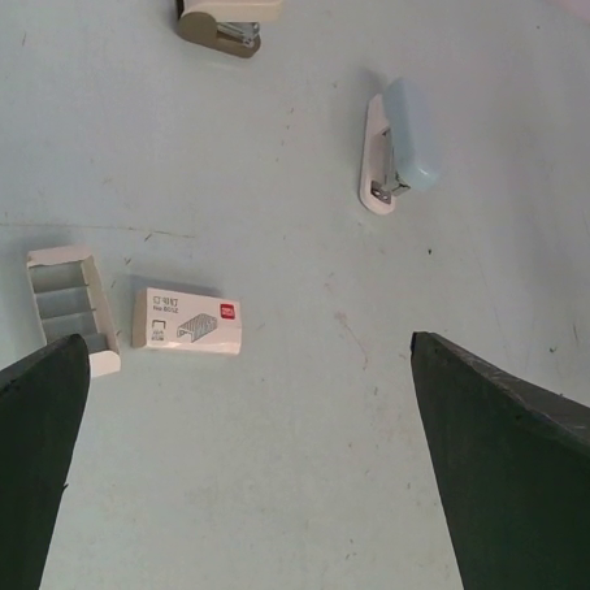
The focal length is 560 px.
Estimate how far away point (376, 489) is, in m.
0.341
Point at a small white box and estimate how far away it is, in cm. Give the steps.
Pixel: (185, 322)
Endpoints: (133, 316), (241, 325)
Apparent span = √((241 - 133)² + (325 - 316)²) = 108 px
True span ≈ 5.7 cm
Distance from the camera = focal length · true span / apparent span = 560 · 5.7 / 108 = 29.6 cm
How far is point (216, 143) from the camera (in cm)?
35.3
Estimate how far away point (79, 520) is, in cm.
24.9
